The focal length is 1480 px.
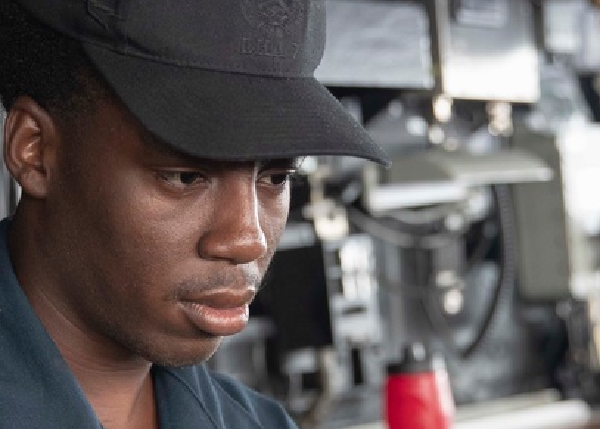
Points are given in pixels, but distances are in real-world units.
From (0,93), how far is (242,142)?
30 cm

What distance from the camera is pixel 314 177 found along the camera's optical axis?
2.80 meters

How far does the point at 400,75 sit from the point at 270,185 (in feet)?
4.51

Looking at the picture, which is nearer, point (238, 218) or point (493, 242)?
point (238, 218)

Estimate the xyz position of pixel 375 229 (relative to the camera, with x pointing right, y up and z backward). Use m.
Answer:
(0.16, -0.03, -3.09)

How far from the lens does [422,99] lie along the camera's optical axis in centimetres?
306

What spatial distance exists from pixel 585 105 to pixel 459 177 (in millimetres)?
865

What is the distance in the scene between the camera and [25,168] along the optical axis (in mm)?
1316

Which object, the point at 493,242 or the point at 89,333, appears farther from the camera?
the point at 493,242

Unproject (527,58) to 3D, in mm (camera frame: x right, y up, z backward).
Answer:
(483, 332, -3143)

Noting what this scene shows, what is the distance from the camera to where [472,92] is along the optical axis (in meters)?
2.99

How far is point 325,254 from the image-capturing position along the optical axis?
2.78 metres

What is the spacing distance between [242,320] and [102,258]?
13cm

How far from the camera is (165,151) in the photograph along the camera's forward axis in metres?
1.25

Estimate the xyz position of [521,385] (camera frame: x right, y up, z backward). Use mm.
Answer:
(519, -401, -3444)

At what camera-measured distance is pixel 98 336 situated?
4.55 ft

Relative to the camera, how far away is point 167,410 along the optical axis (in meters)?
1.46

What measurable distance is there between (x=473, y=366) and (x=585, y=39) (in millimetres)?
919

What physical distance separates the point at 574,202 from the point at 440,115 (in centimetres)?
46

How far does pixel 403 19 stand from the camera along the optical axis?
8.98 ft
